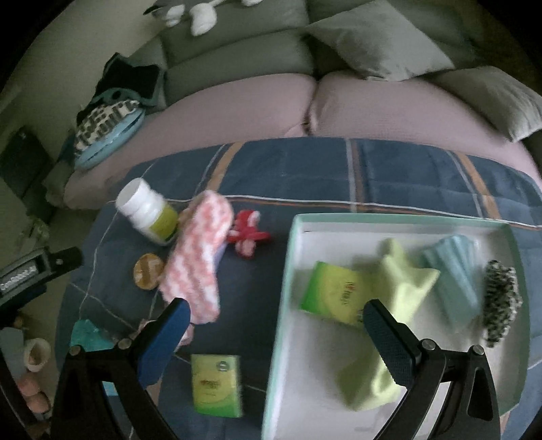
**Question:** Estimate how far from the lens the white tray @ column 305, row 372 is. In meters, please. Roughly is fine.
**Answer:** Depth: 0.15 m.

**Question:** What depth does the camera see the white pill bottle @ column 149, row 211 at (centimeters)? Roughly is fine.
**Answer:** I'd say 22 cm.

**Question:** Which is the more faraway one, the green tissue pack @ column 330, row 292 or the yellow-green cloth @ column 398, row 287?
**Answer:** My answer is the green tissue pack.

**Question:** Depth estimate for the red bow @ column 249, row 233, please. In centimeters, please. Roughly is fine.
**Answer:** Maybe 22 cm.

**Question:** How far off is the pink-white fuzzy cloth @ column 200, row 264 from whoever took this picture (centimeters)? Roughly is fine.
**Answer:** Depth: 18 cm.

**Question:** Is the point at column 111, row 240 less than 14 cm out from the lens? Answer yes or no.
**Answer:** No.

